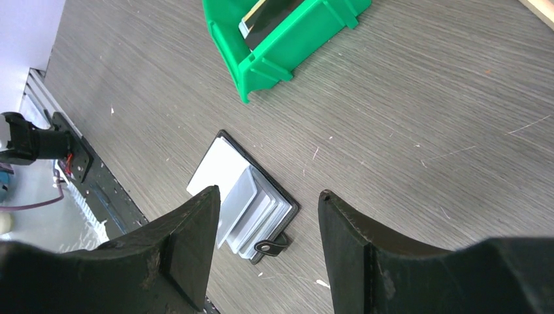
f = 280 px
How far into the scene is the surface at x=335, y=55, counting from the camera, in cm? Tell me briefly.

The surface at x=335, y=55 is at a depth of 31.0 cm.

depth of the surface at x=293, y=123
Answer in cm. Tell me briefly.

Seen from the camera, the surface at x=293, y=123 lies at a depth of 33.7 cm.

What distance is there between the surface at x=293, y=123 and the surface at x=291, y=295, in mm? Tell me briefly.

The estimated distance from the surface at x=291, y=295 to the surface at x=293, y=123 is 205 mm.

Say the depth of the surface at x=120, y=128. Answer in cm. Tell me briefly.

The camera sees the surface at x=120, y=128 at a depth of 53.0 cm.

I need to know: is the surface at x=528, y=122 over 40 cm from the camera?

No

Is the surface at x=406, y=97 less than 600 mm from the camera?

Yes

